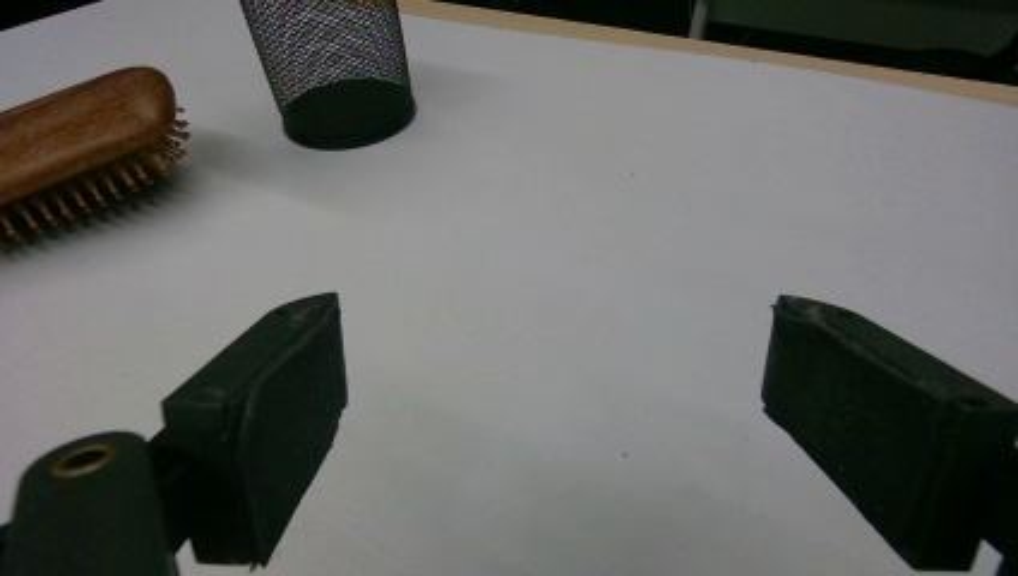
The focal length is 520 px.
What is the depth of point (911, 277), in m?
0.214
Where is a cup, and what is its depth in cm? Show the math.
Location: (330, 66)
Endpoints: (267, 79), (405, 57)
Size in the image = sqrt((405 - 267)^2 + (79 - 57)^2) = 140 px
Actual size: about 7.7 cm
Depth = focal length * actual size / size in the image = 520 * 7.7 / 140 = 28.6 cm
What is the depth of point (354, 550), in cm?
14.7
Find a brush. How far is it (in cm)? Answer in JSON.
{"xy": [78, 133], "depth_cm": 24.1}
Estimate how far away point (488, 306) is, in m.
0.212
